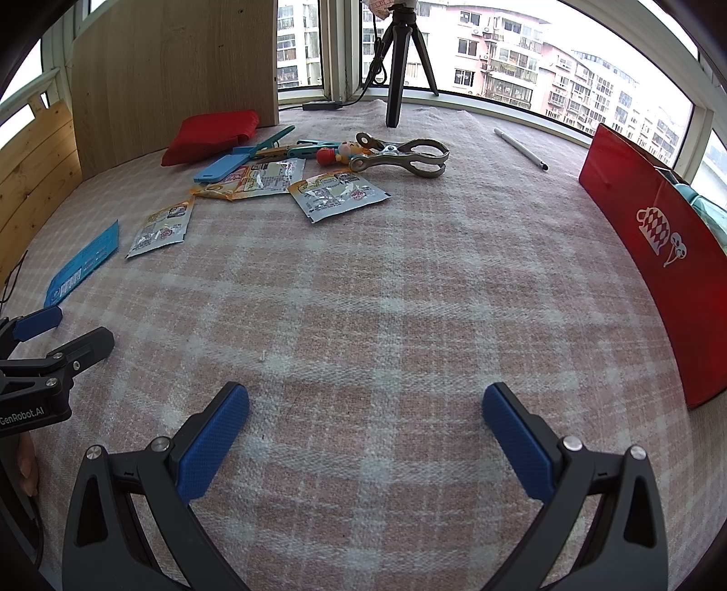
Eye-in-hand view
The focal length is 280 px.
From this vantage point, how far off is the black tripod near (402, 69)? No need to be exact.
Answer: 10 inches.
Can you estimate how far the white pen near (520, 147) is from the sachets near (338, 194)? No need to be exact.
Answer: 11 inches.
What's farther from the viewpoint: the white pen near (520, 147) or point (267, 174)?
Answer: The white pen near (520, 147).
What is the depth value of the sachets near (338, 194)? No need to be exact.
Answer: 8 inches.
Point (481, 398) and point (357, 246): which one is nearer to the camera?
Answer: Point (481, 398).
